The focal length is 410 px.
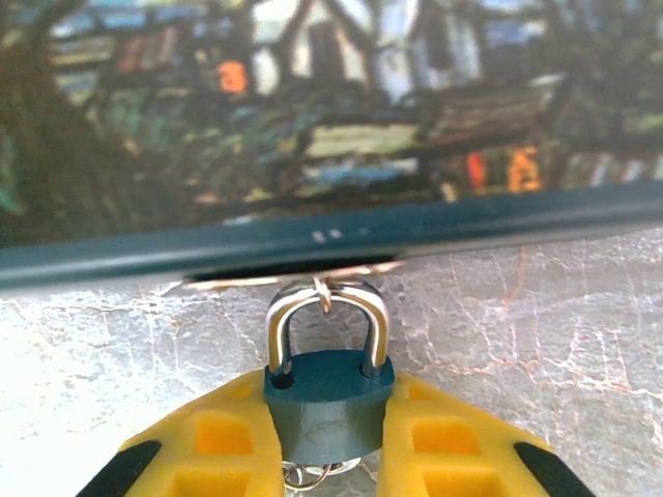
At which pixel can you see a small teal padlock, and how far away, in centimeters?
[330,402], 7.5 centimeters

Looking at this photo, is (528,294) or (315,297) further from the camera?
(528,294)

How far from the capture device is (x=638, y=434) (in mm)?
99

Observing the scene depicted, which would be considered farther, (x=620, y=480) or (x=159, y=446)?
(x=620, y=480)

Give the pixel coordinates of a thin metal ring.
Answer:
(309, 478)

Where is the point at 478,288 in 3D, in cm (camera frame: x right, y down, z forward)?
(3.7, 1.1, 10.4)

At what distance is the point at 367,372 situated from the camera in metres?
0.081

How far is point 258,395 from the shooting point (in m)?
0.081

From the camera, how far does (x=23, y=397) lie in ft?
0.348

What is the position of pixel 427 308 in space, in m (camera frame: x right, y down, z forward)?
(0.024, 0.016, 0.104)

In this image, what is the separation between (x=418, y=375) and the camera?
0.102 metres

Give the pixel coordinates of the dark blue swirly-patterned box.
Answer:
[310, 114]

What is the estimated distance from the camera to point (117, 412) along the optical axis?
105mm

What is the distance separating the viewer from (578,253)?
0.104 m

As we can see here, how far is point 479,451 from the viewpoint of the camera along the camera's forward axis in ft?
0.202

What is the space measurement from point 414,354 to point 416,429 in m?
0.034

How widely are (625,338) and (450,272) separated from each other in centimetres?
4.7

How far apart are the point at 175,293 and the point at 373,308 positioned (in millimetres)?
58

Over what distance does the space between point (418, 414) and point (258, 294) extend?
0.169 feet
